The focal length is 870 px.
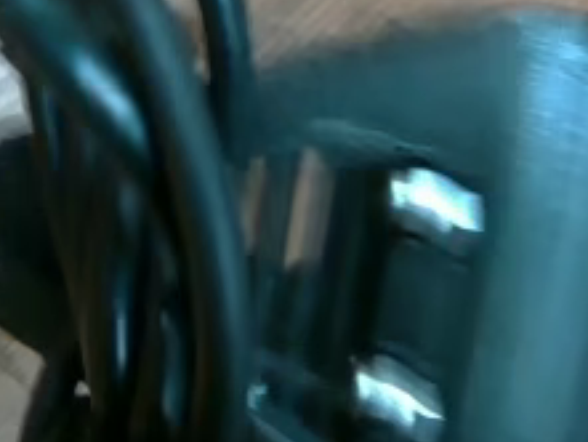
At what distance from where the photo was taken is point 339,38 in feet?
1.147

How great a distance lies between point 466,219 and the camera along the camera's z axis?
3.65 inches

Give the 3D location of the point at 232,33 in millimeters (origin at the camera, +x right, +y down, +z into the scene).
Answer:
(-7, -21, 95)

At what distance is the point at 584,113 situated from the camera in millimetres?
88

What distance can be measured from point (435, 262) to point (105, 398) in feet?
0.123

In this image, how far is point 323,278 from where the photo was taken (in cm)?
10.5

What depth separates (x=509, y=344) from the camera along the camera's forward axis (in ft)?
0.300

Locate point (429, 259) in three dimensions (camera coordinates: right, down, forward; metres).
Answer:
(0.014, 0.004, 0.096)

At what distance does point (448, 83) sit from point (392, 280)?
0.024 m

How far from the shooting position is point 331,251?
105mm

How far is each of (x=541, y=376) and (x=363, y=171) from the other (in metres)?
0.028

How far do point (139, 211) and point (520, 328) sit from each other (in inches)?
1.58

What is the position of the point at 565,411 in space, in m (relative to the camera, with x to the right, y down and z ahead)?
(0.027, 0.019, 0.095)

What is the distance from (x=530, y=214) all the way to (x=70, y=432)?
0.049 m

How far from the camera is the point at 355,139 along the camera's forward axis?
0.309 ft

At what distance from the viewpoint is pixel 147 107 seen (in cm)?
7.3

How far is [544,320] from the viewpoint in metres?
0.091
